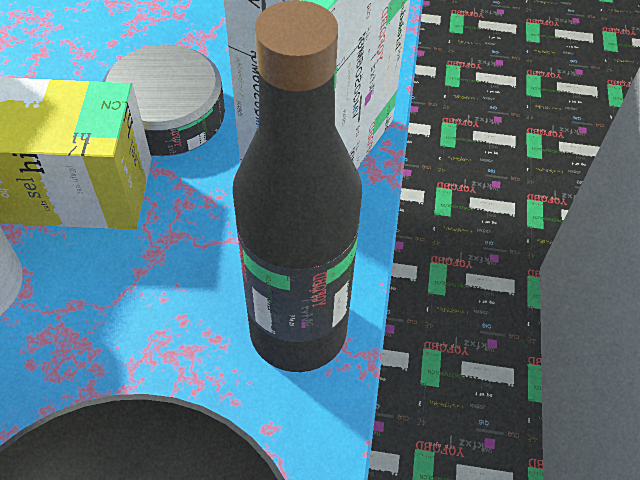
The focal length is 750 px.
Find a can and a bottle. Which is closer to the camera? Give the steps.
Can: pixel (173, 96), depth ≈ 51.9 cm
Bottle: pixel (297, 195), depth ≈ 31.4 cm
Compare the depths: 31.4 < 51.9
Answer: bottle
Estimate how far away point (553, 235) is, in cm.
163.2
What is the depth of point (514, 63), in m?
1.936
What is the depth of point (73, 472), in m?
0.390
